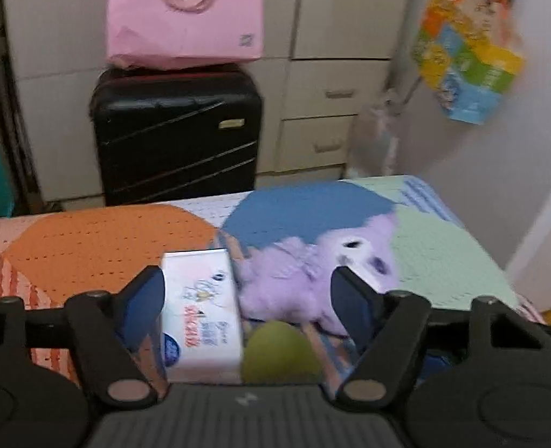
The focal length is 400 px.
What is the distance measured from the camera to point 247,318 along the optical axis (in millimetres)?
241

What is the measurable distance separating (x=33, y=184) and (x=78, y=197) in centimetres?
13.9

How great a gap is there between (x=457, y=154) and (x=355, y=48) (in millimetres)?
408

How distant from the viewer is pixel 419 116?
3.483ft

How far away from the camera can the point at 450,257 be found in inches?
12.15

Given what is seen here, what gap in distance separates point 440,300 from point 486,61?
611mm

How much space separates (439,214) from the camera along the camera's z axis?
13.75 inches

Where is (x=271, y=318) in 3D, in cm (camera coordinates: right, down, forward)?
(-0.2, 5.6, 23.4)

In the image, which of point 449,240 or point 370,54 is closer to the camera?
point 449,240

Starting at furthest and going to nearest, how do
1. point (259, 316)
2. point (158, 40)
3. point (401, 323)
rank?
point (158, 40)
point (259, 316)
point (401, 323)

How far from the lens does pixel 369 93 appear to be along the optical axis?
3.810 feet

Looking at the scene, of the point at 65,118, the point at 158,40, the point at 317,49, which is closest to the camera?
the point at 158,40

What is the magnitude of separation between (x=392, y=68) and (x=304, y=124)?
330 millimetres

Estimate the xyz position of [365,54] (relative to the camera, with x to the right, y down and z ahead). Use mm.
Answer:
(266, -477, 1062)

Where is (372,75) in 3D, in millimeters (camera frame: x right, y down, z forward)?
(297, -436, 1122)

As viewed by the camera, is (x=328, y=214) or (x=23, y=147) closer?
(x=328, y=214)

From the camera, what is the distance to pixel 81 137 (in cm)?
91.1

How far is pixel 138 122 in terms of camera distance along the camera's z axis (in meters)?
0.721

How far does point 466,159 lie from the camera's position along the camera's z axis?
90.4cm

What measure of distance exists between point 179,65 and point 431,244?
0.630m

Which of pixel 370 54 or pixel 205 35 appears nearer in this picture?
pixel 205 35

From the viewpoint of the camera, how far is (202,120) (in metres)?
0.755

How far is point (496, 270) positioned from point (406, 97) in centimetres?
91.4
